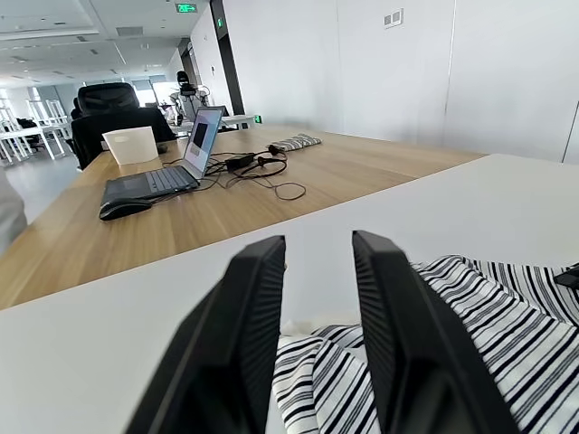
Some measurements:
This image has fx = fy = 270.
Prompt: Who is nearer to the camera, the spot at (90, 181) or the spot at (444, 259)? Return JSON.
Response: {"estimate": "spot at (444, 259)"}

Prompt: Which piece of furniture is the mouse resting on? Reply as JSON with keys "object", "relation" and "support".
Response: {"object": "mouse", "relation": "on", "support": "wooden desk"}

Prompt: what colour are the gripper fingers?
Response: Black

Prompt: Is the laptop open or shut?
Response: The laptop is open.

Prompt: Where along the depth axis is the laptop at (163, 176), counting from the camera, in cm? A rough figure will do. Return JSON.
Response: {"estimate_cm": 89}

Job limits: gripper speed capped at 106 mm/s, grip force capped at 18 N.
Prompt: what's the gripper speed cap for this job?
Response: 106 mm/s

